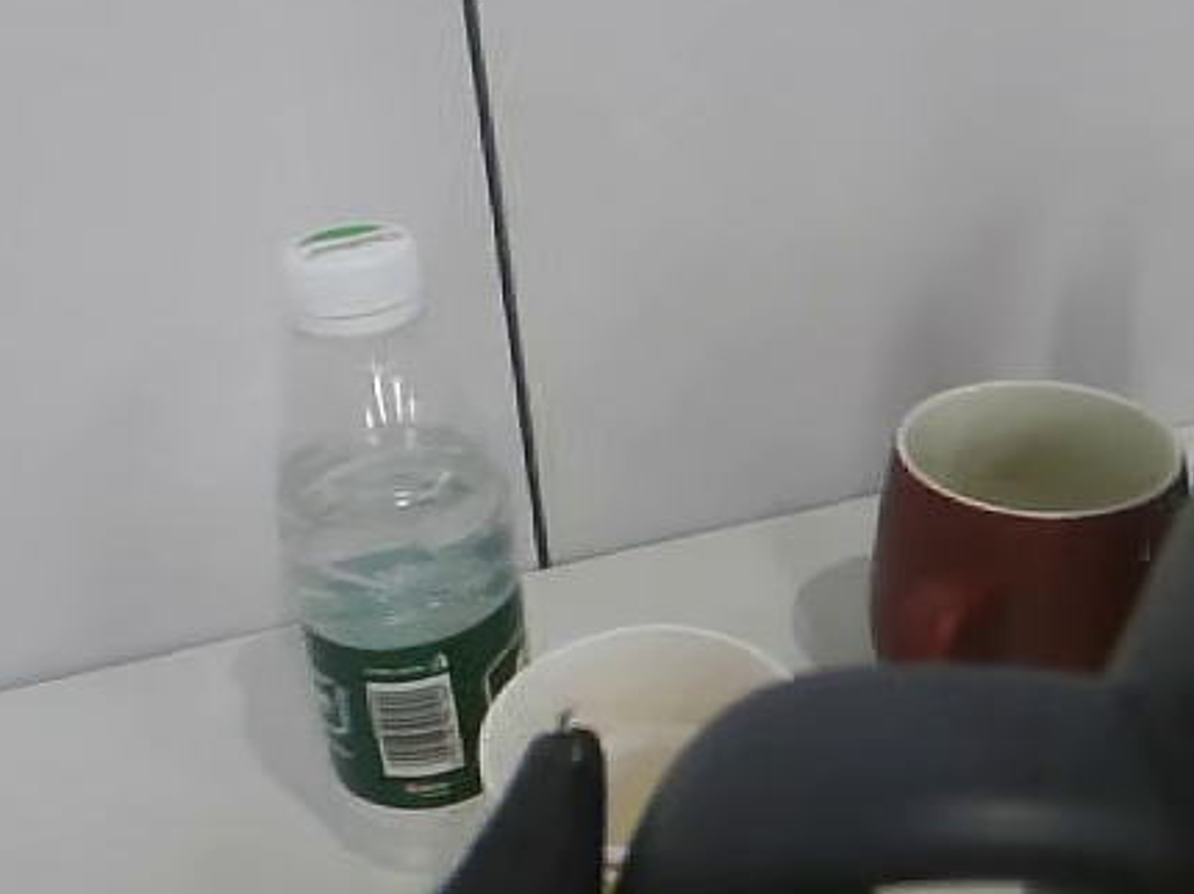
[INFO] the bottle @ (x=390, y=501) physical width: 6 cm.
